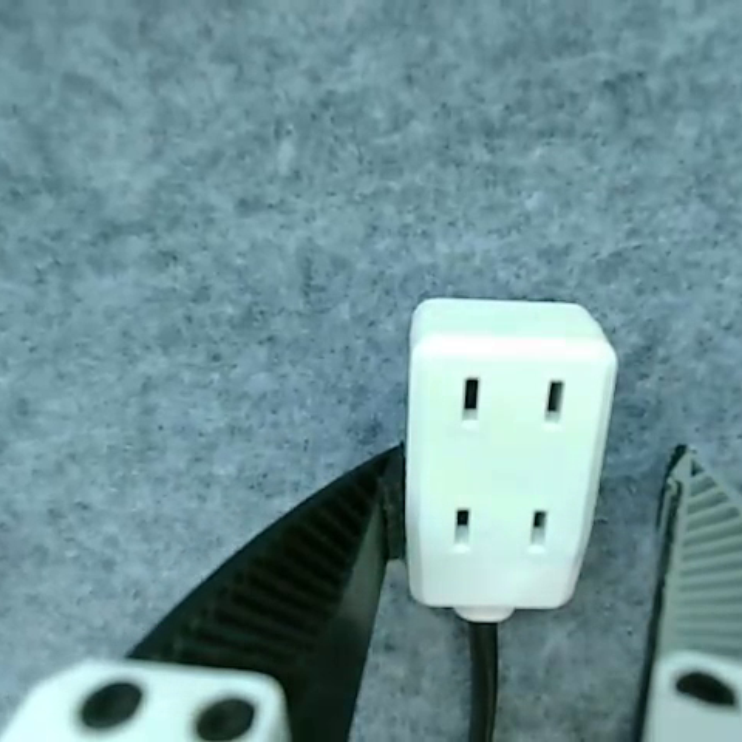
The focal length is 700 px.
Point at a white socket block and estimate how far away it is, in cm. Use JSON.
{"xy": [509, 377], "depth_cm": 10.1}
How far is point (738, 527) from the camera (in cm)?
10.2
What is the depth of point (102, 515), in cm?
13.4
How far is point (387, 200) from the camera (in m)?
0.112
